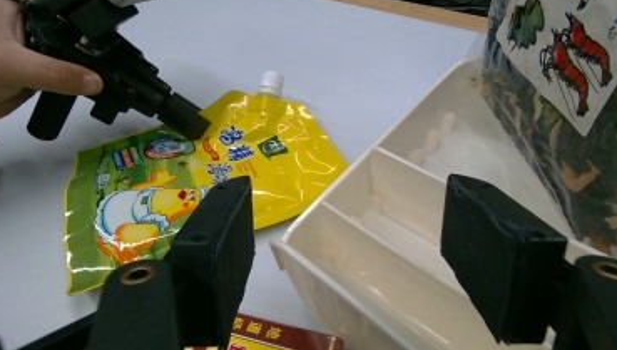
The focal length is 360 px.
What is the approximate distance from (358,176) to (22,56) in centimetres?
24.2

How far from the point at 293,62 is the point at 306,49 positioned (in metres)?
0.030

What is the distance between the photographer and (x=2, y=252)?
0.278 metres

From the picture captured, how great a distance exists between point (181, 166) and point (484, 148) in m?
0.237

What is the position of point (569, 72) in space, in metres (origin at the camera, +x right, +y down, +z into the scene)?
(0.117, -0.046, 0.159)

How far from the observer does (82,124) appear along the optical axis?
37.7 cm

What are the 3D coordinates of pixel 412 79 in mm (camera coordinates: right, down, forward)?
(101, -93, 352)

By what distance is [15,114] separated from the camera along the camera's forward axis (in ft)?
1.341

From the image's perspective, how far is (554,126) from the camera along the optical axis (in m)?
0.174

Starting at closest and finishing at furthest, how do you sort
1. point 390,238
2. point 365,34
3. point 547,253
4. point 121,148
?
point 547,253
point 390,238
point 121,148
point 365,34

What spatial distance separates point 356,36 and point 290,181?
0.236 m

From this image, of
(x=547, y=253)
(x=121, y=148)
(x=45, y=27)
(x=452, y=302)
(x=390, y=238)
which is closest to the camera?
(x=547, y=253)

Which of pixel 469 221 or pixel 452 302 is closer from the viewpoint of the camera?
pixel 469 221

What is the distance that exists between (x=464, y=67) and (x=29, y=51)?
31.2 centimetres

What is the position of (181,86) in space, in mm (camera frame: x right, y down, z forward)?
(-139, -97, 401)

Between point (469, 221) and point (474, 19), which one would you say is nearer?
point (469, 221)

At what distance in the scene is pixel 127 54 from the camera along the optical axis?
0.982ft

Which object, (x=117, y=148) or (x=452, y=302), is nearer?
(x=452, y=302)

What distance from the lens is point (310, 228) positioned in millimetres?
196

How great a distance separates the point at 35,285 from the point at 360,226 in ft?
0.764

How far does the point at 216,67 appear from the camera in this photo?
1.370ft

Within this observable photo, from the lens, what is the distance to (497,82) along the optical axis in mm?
222

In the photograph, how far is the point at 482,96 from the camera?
252mm
